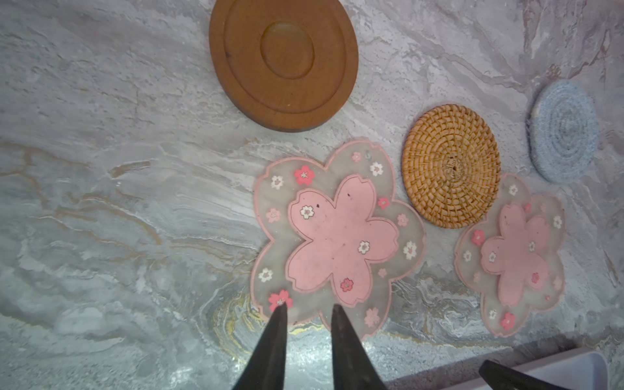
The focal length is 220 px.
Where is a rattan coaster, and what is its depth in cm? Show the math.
Position in the image: (451, 160)
Edge pixels: (451, 105), (451, 227)
Size in pixels = 227 − 105 = 122 px
Real size ≈ 10.6 cm
Distance = focal length × real size ÷ size in pixels = 220 × 10.6 ÷ 122 = 19.1 cm
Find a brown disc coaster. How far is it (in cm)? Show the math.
Position in the image: (282, 46)
Edge pixels: (214, 65), (357, 65)
Size in pixels = 357 − 214 = 143 px
Real size ≈ 10.6 cm
Distance = focal length × real size ÷ size in pixels = 220 × 10.6 ÷ 143 = 16.3 cm
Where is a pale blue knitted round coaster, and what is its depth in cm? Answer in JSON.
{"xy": [564, 121], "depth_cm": 24.1}
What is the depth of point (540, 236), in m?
0.238
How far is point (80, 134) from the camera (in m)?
0.136
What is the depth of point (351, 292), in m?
0.182
